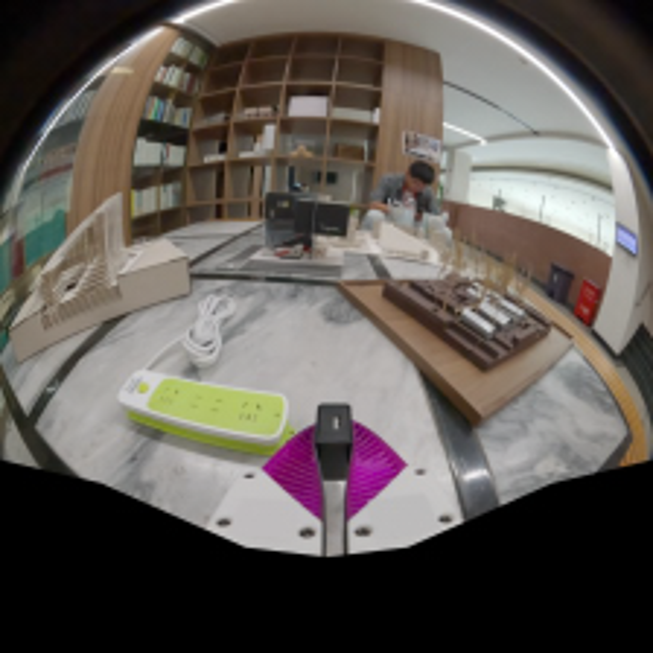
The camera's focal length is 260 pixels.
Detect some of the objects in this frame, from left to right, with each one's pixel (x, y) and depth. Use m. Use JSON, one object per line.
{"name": "white coiled power cord", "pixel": [202, 339], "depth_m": 0.309}
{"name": "green power strip", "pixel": [234, 418], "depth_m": 0.216}
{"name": "white architectural model", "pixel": [392, 240], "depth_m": 1.076}
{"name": "wooden board", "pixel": [473, 392], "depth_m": 0.303}
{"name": "brown architectural model", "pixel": [488, 327], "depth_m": 0.392}

